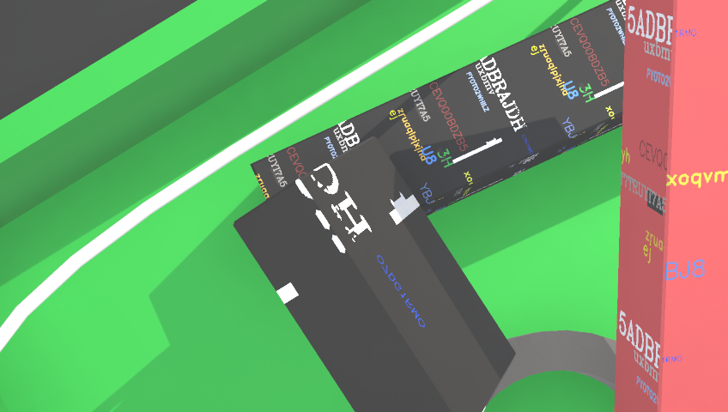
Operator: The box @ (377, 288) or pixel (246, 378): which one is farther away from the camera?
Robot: pixel (246, 378)
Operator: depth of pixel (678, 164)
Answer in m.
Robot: 0.338
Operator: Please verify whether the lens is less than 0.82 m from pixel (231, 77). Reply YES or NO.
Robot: YES.
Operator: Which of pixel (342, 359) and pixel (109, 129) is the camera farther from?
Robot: pixel (109, 129)
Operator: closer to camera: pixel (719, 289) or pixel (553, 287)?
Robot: pixel (719, 289)
